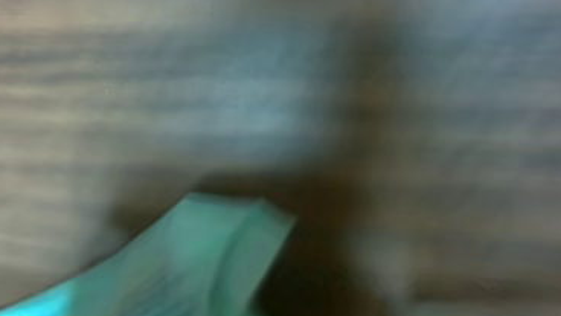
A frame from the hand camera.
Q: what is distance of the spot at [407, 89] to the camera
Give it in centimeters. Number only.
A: 10.1
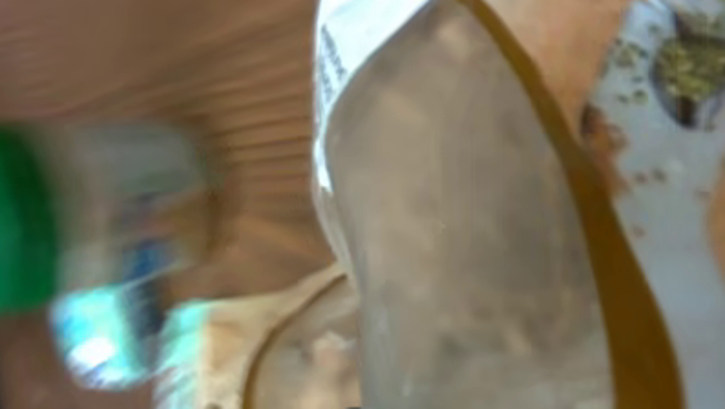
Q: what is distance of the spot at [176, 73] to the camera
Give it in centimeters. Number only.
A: 27.0
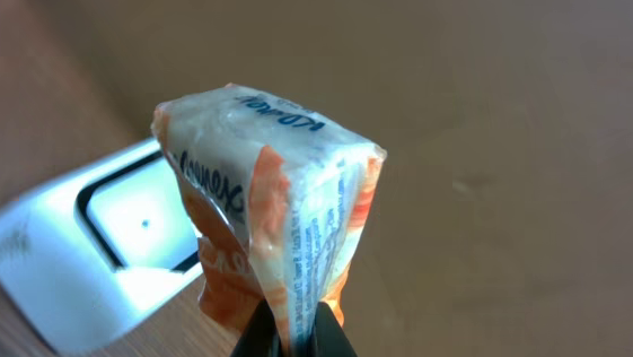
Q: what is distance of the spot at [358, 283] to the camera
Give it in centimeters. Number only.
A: 31.3
